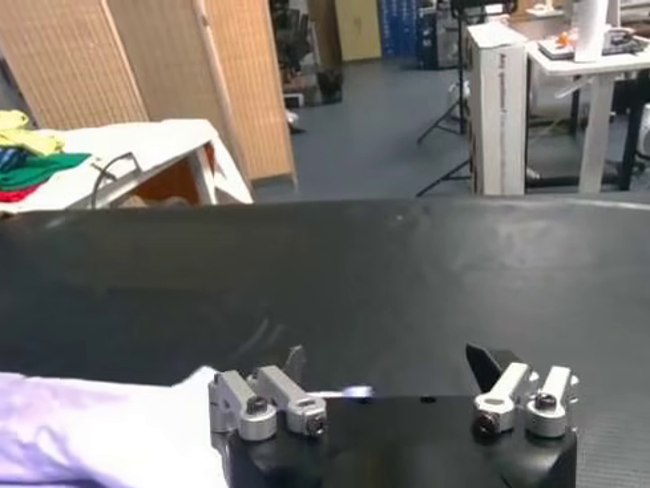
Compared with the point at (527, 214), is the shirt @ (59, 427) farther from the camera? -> No
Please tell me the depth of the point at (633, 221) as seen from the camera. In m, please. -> 0.424 meters
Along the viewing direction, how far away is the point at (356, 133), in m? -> 3.757 meters
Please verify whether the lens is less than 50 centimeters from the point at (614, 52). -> No
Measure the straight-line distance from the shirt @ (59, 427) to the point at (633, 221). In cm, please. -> 53.2 centimeters
